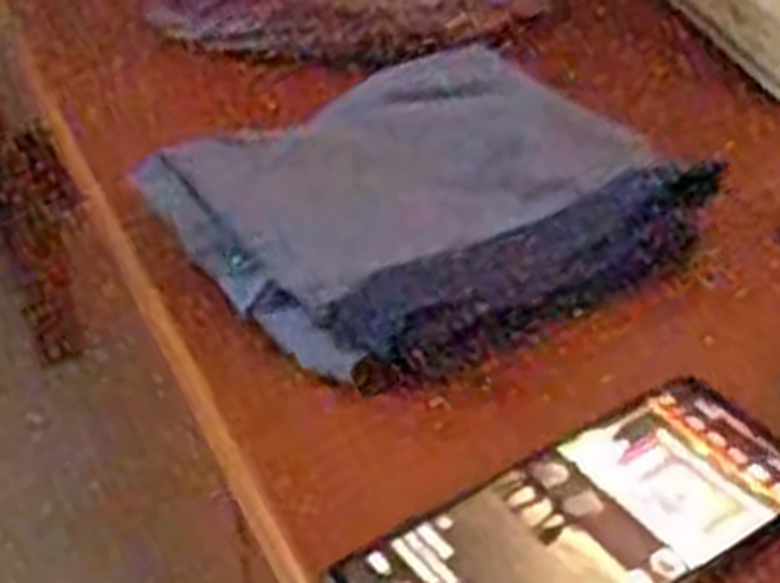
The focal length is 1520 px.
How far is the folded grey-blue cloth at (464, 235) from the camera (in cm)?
64.2
